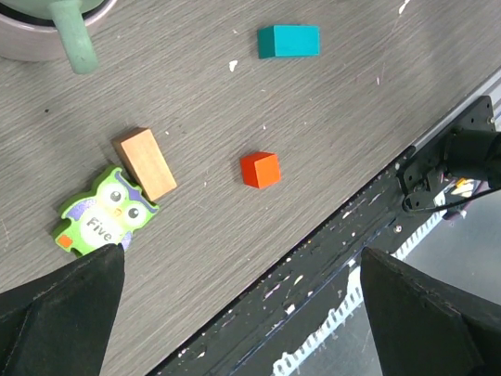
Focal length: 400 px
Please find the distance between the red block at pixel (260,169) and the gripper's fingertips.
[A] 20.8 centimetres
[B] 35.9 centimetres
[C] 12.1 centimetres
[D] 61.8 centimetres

A

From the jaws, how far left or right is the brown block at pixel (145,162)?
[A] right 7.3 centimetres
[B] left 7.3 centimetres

B

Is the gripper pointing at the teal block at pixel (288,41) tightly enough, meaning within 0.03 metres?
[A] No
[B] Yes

A

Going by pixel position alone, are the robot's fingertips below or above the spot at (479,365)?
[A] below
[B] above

B

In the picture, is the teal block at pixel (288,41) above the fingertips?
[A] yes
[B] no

A

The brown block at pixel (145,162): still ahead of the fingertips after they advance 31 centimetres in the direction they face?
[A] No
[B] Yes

A

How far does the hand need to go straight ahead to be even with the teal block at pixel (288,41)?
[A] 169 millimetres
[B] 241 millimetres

B

